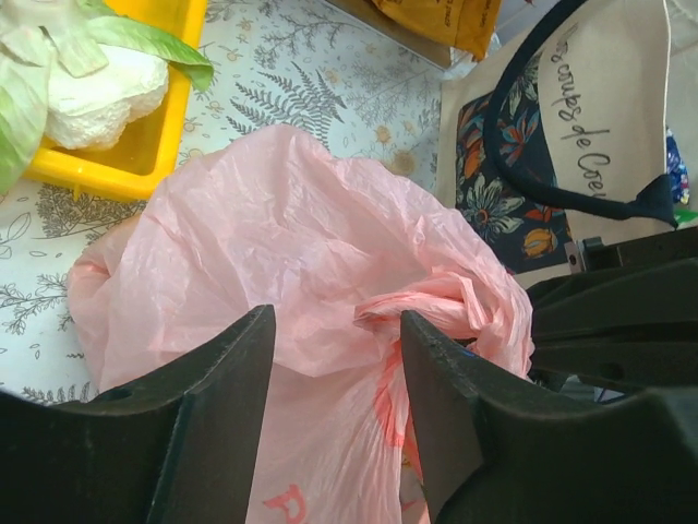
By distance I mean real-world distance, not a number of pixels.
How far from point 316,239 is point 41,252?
0.198m

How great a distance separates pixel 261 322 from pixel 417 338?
0.152 feet

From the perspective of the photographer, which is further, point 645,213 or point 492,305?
point 645,213

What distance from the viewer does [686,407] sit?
0.108ft

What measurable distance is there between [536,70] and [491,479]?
1.346 feet

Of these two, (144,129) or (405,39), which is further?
(405,39)

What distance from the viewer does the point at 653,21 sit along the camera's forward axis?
0.297 meters

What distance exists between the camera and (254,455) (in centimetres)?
11.9

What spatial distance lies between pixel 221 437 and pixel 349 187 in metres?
0.134

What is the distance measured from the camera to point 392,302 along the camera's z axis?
157mm

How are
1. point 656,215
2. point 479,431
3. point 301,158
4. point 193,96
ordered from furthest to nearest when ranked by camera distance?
point 193,96, point 656,215, point 301,158, point 479,431

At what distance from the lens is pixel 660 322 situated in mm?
159

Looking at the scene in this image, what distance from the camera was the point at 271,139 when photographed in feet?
0.721

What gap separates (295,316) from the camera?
181mm

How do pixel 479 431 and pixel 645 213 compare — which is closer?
pixel 479 431

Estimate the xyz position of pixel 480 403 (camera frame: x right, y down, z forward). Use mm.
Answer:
(23, 23, 70)

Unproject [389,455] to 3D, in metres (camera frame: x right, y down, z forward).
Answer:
(0.019, 0.072, 0.163)

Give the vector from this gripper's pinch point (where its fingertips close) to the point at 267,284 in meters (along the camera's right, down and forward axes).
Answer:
(-0.029, -0.010, 0.030)

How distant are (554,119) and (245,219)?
0.963ft

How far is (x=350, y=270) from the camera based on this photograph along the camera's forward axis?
18.9 cm

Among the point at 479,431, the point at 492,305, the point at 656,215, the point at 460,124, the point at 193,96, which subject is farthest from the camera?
the point at 460,124

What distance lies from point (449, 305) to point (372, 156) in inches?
12.76

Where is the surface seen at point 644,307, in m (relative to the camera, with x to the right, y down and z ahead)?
(0.117, 0.016, 0.162)

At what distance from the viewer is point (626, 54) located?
12.35 inches

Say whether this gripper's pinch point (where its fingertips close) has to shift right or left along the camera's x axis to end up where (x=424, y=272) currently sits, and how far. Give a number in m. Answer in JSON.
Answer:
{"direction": "right", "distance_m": 0.037}

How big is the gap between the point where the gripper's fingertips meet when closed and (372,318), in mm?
19

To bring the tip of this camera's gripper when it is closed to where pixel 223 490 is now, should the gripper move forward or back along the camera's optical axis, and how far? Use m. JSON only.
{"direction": "back", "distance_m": 0.062}
